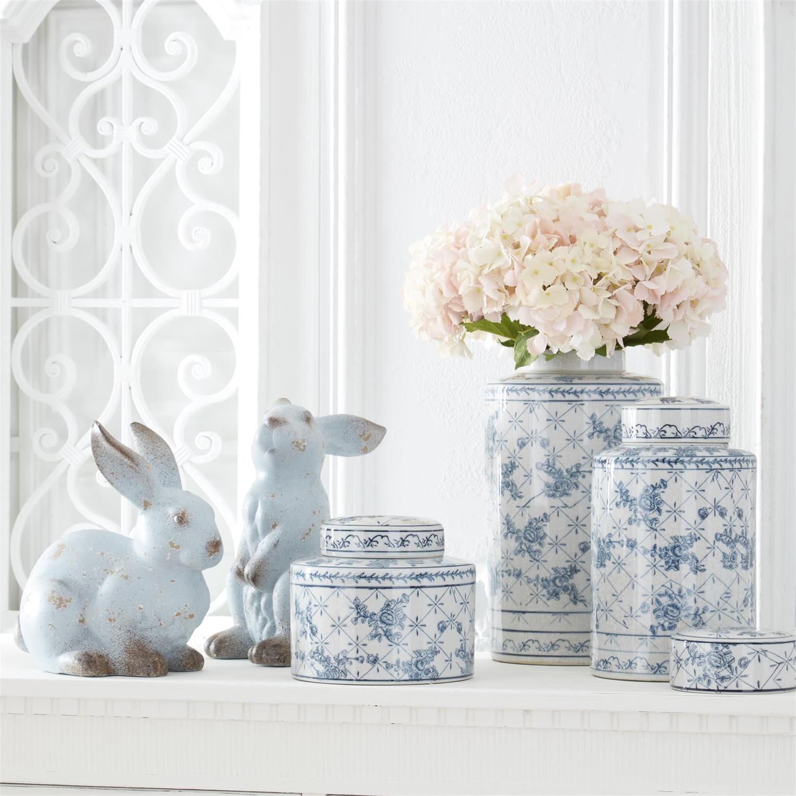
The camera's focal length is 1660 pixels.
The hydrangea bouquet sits 1.79 metres from the camera.
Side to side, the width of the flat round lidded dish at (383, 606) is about 0.19 metres.
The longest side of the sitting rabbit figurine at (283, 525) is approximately 0.27 metres.
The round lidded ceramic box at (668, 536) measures 0.17 metres across.
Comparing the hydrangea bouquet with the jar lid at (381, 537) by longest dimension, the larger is the hydrangea bouquet.
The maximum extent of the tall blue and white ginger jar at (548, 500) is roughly 0.35 metres.
